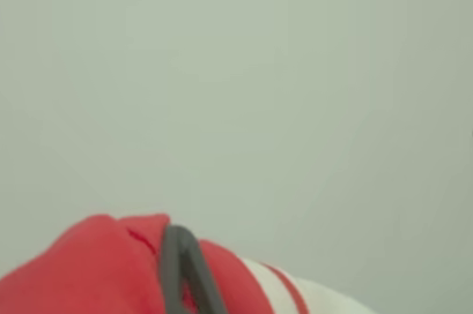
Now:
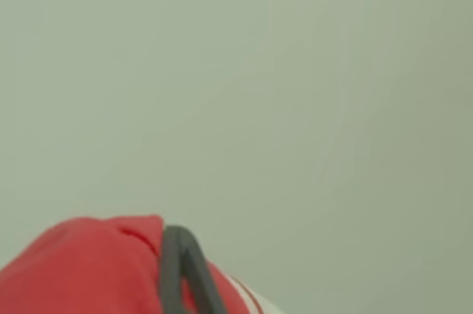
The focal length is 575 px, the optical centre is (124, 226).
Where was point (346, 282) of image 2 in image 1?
out of view
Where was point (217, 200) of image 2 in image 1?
out of view
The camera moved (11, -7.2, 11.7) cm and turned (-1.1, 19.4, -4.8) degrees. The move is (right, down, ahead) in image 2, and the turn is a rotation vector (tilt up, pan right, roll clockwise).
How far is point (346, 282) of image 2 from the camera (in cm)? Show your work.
Match in image 1: out of view, so can't triangulate
Depth: about 71.3 cm
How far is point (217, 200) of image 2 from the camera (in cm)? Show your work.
Match in image 1: out of view, so can't triangulate
Depth: about 63.2 cm
